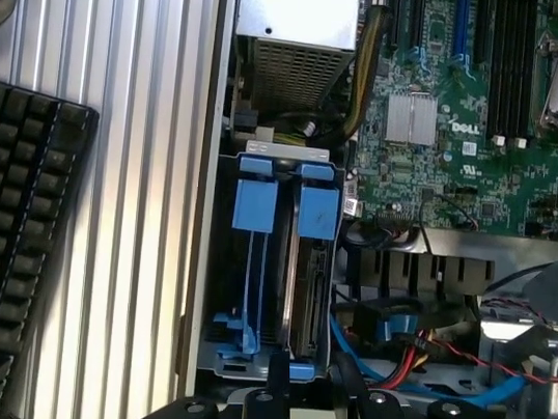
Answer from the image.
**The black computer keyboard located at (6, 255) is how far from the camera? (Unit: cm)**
The camera is 31.7 cm from the black computer keyboard located at (6, 255).

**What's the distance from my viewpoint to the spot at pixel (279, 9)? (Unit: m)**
About 0.205 m from the camera.

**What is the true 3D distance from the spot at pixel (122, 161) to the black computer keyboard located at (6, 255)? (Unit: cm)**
approx 11.8 cm

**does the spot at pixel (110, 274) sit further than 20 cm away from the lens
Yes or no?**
yes

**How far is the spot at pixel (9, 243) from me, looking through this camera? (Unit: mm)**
About 318 mm.

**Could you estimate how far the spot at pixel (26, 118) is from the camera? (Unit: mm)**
Its depth is about 321 mm.

